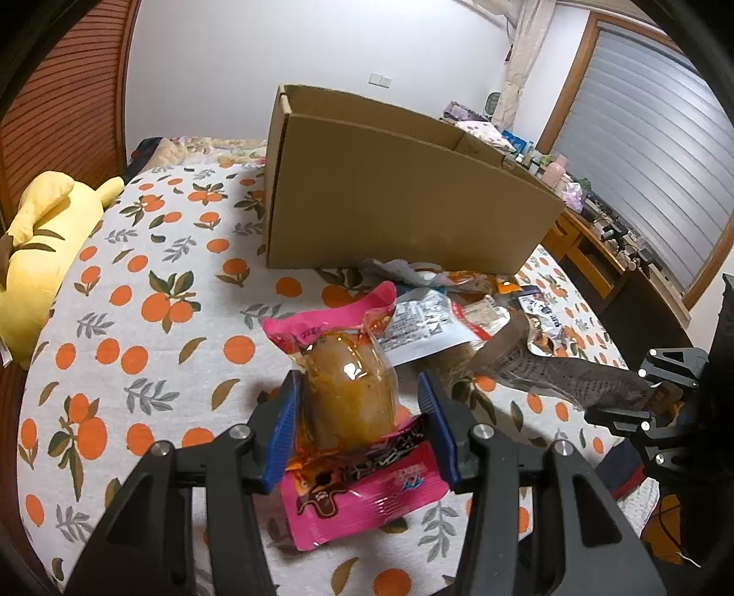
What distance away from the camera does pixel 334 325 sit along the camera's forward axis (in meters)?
0.12

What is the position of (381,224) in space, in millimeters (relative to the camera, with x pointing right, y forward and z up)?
(14, 214, 63)

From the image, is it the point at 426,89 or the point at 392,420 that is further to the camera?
the point at 426,89

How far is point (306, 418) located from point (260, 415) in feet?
0.07

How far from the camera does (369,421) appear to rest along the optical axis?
0.10 metres

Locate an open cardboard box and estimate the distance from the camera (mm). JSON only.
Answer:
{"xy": [394, 196], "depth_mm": 196}

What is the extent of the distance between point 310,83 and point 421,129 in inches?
69.42

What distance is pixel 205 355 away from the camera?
0.15 metres

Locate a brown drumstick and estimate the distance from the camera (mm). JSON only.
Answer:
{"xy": [348, 390], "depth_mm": 97}

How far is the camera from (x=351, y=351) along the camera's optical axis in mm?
106

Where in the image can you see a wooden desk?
[610, 261]

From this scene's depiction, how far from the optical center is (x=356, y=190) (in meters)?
0.18

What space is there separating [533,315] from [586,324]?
0.16 meters

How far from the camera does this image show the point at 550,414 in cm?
19.7

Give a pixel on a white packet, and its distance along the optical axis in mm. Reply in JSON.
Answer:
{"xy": [422, 325], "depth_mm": 182}

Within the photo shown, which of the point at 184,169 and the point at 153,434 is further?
the point at 184,169

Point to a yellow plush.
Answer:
(36,246)

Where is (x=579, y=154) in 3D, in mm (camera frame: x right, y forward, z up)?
(1457, 1283, 1016)

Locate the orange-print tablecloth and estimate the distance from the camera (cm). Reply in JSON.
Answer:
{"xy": [137, 298], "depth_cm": 15.8}

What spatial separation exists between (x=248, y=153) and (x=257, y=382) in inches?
47.84

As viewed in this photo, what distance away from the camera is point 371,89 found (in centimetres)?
165.4

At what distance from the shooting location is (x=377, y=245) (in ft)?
0.76
